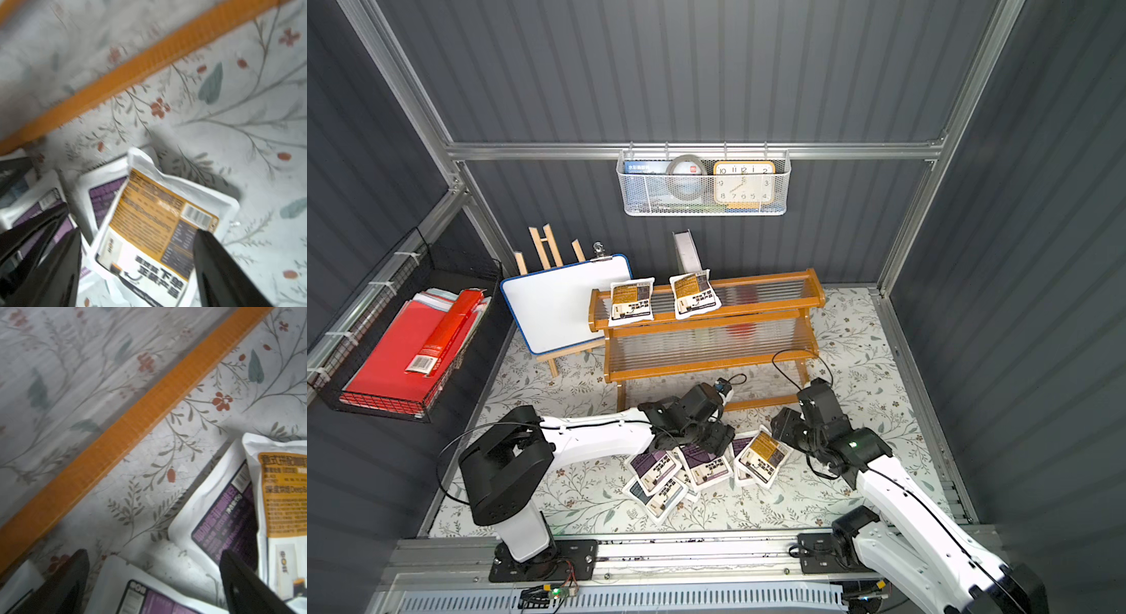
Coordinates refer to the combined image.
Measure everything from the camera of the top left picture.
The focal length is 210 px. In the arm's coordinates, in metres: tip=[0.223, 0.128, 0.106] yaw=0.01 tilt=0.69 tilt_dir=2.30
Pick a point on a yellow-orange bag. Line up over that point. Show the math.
Yellow-orange bag: at (157, 230)
Where the gripper would land: (190, 196)
Offset right in the image ≈ -0.024 m
Offset up in the image ≈ -0.027 m
Image right, in the arm's axes = (cos(yaw), sin(yaw)) = (cos(0.01), sin(0.01)) = (1.000, 0.010)
Image up, in the arm's axes = (-sin(yaw), cos(yaw)) = (-0.010, 1.000)
Move = offset right × image right + offset up × image up = -0.024 × (1.000, 0.010) + (-0.027) × (-0.010, 1.000) = (-0.024, -0.027) m
New position = tip + move = (0.223, 0.128) + (-0.024, -0.027) = (0.199, 0.101) m
Distance to move = √((-0.024)² + (-0.027)²) = 0.036 m
Already lined up (within 0.02 m)? 0.036 ≥ 0.02, so no
